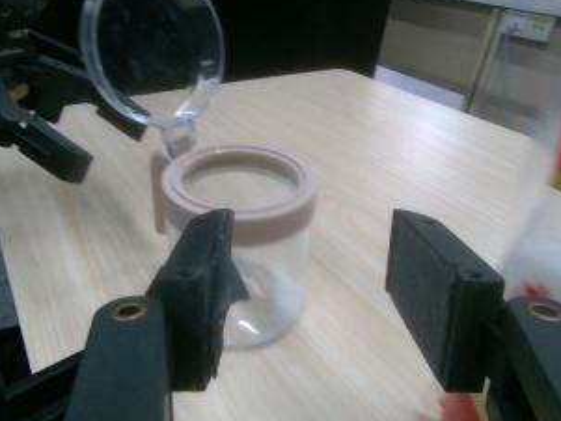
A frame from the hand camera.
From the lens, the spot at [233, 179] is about 229 millimetres away.
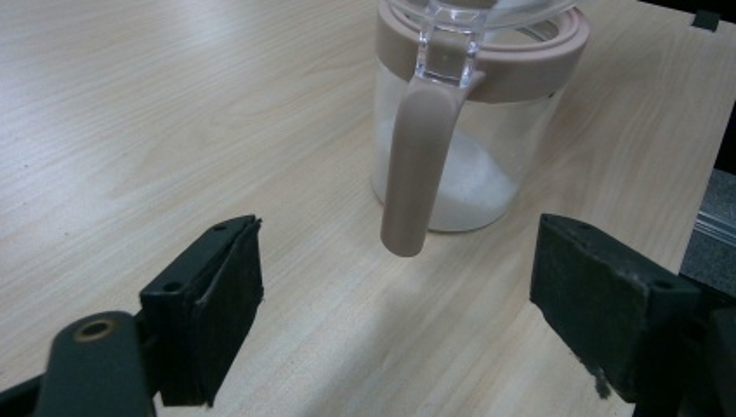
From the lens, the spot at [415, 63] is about 131 millimetres away.
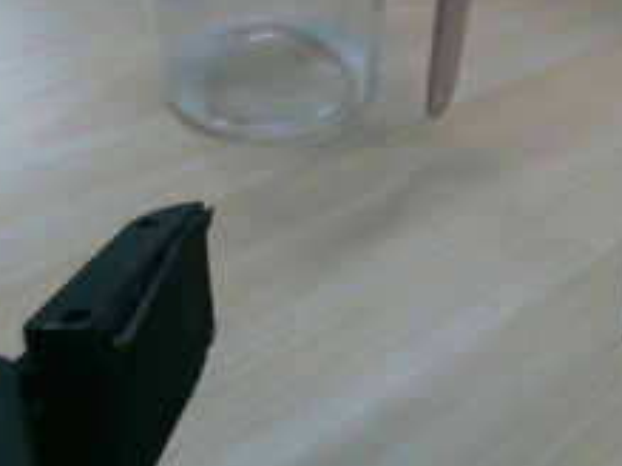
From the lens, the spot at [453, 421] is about 153 millimetres away.
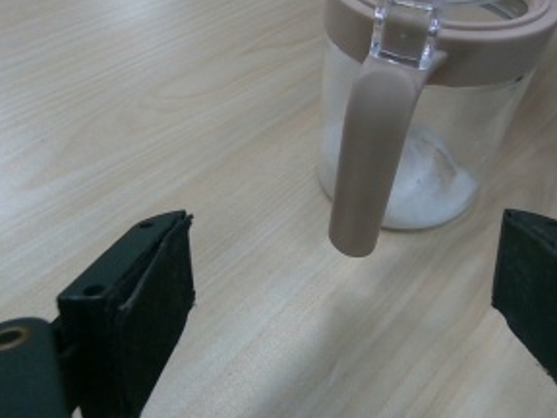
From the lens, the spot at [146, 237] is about 87 millimetres away.
